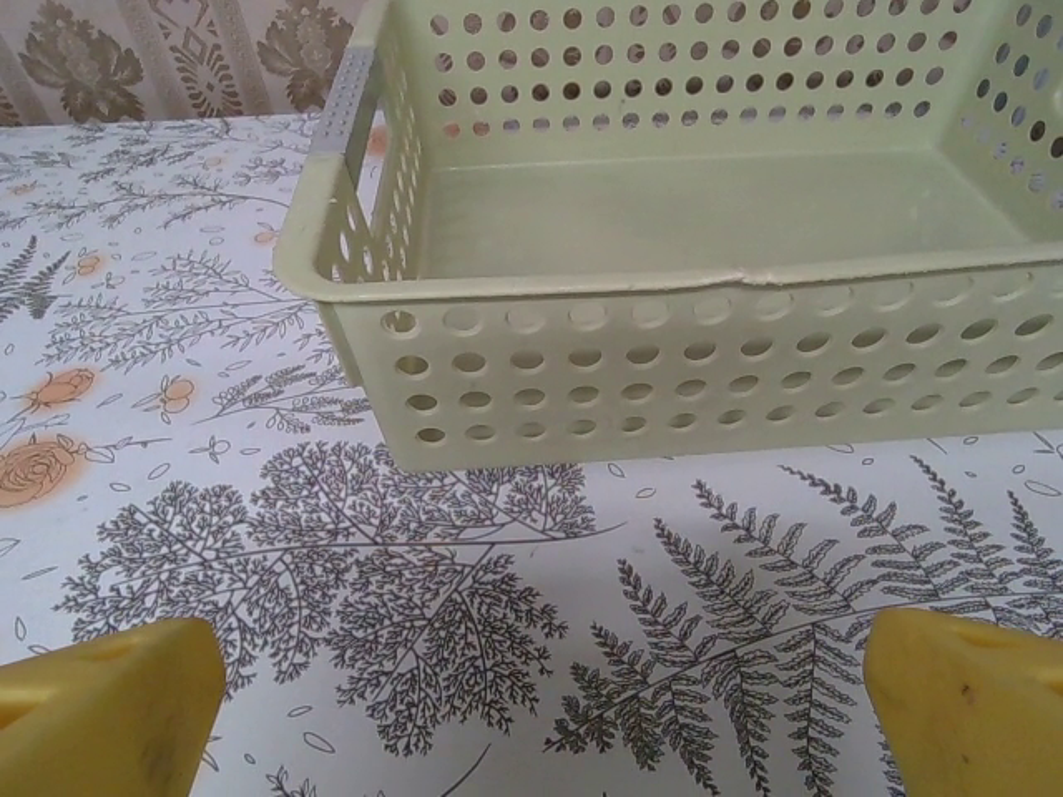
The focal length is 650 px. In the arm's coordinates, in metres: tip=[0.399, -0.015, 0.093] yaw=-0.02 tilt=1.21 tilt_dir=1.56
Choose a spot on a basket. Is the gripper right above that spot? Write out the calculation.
Basket: pixel (666, 228)
Where the gripper would land: (553, 785)
Error right in the picture ≈ 0.058 m
Error up in the picture ≈ 0.215 m
Picture right, in the arm's axes = (cos(yaw), sin(yaw)) = (cos(-0.02), sin(-0.02)) = (1.000, -0.020)
Picture up, in the arm's axes = (-sin(yaw), cos(yaw)) = (0.020, 1.000)
Move = error right × picture right + error up × picture up = 0.058 × (1.000, -0.020) + 0.215 × (0.020, 1.000) = (0.062, 0.214) m
New position = tip + move = (0.399, -0.015) + (0.062, 0.214) = (0.461, 0.199) m
Distance to move = √(0.062² + 0.214²) = 0.223 m
Lined up (within 0.02 m)? 0.223 ≥ 0.02, so no
